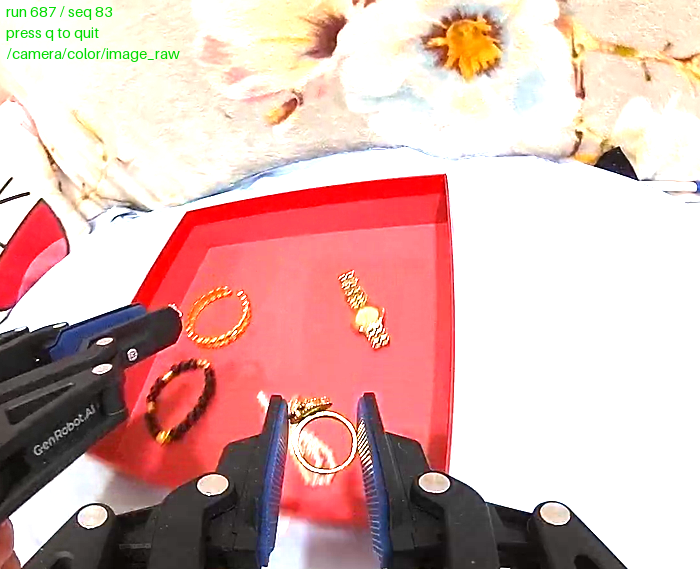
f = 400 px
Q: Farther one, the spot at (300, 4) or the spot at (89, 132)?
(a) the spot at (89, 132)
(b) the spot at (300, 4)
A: a
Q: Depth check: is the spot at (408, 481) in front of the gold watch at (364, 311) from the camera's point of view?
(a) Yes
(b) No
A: a
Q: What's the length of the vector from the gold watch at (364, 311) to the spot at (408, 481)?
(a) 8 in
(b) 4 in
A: a
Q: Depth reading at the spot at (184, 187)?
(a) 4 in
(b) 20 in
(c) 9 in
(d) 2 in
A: b
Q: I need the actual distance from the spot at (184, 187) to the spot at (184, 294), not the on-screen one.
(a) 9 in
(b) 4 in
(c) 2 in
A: a
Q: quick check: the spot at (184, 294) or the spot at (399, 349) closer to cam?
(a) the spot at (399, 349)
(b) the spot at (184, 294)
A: a
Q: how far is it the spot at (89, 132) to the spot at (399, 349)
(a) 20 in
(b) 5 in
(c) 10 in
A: a
